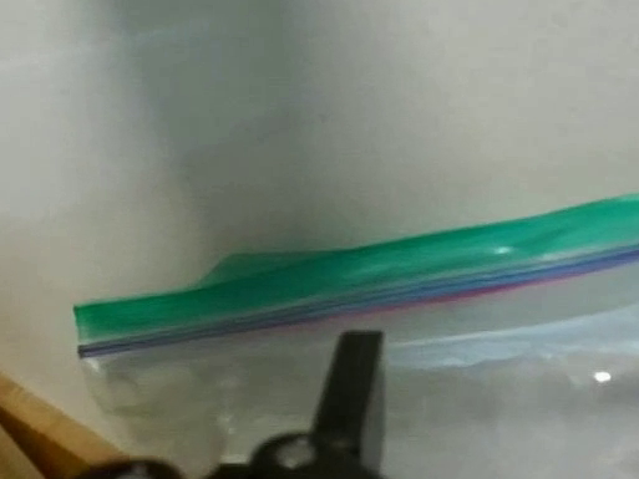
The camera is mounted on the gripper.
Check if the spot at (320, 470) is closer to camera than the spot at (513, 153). Yes
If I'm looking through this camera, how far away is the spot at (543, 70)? 19.8 cm
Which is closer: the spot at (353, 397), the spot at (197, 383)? The spot at (353, 397)
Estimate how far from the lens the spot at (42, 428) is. 28.2 cm
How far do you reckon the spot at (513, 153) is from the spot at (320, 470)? 11.6 cm
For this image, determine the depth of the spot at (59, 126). 26.1 cm
